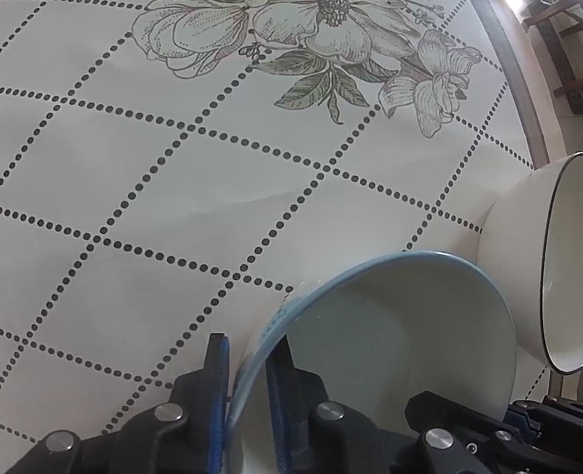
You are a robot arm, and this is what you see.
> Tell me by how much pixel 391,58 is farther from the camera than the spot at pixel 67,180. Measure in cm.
3.7 centimetres
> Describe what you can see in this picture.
A black gripper holds the edge of a pale cup or bowl with a blue rim on a white surface patterned with dotted lines and flowers, with another white container at the right.
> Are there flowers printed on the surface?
Yes, there are.
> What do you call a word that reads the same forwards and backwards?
A palindrome
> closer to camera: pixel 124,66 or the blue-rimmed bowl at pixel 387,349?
Pixel 124,66
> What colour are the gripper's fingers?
The gripper's fingers are black.
